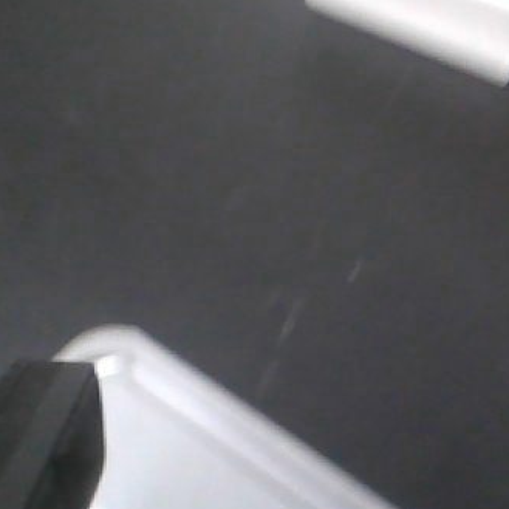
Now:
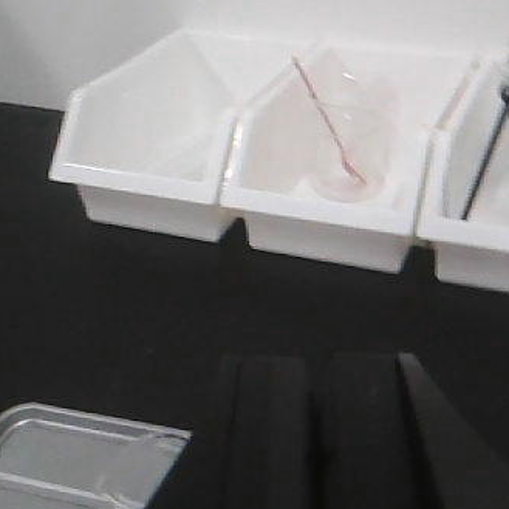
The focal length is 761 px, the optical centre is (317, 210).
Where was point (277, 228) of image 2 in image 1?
out of view
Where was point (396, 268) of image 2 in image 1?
out of view
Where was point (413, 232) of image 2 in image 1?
out of view
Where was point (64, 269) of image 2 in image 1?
[248, 81]
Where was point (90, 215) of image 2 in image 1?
out of view
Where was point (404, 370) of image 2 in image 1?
on the gripper
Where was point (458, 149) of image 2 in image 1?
out of view
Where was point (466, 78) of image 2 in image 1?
out of view
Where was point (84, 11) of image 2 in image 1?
out of view
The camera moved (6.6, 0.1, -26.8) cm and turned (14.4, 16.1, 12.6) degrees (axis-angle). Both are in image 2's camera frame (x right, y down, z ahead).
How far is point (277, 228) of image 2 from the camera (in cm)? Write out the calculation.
Same point in image 1: out of view, so can't triangulate
Depth ≈ 61.5 cm
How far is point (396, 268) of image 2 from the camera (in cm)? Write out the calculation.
Same point in image 1: out of view, so can't triangulate
Depth ≈ 60.3 cm
